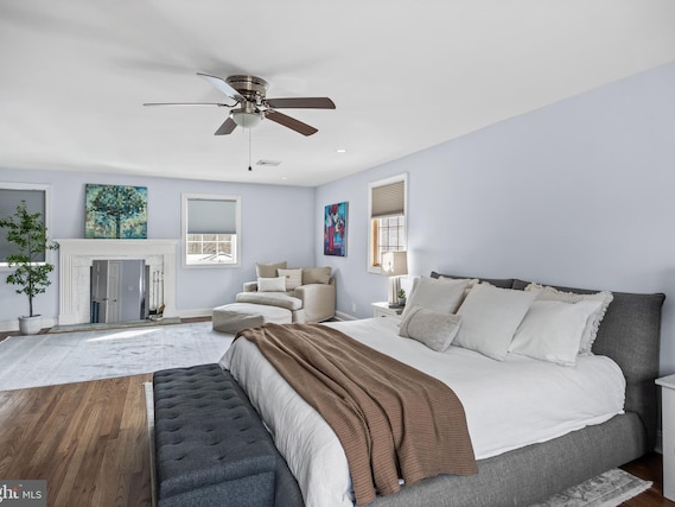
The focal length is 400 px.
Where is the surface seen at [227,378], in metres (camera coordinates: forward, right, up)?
(2.78, -0.76, -0.85)

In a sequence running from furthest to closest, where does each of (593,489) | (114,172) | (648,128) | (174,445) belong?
1. (114,172)
2. (648,128)
3. (593,489)
4. (174,445)

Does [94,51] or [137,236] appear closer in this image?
[94,51]

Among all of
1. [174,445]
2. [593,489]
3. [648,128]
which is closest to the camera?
[174,445]

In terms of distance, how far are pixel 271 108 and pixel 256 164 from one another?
2954mm

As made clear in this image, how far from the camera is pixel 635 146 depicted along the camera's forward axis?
8.77ft

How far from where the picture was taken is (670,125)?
2.49 m

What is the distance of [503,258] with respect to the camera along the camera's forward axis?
366 cm

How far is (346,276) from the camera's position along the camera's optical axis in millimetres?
6643

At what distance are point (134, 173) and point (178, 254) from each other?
1497 mm

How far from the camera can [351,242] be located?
6489mm

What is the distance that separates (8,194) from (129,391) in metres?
4.45

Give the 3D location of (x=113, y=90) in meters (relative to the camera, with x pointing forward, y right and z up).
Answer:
(3.01, -1.66, 1.20)

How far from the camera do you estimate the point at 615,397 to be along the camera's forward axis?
2393 mm

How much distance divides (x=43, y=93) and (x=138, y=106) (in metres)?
0.63

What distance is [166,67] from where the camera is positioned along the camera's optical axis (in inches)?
103

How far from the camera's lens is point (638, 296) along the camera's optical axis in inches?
100

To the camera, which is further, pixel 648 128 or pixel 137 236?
pixel 137 236

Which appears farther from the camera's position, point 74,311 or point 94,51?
point 74,311

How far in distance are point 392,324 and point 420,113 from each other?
1848 millimetres

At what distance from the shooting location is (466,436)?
187 centimetres

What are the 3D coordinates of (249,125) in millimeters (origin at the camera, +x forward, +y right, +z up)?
(2890, -626, 915)

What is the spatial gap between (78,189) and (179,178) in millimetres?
1505
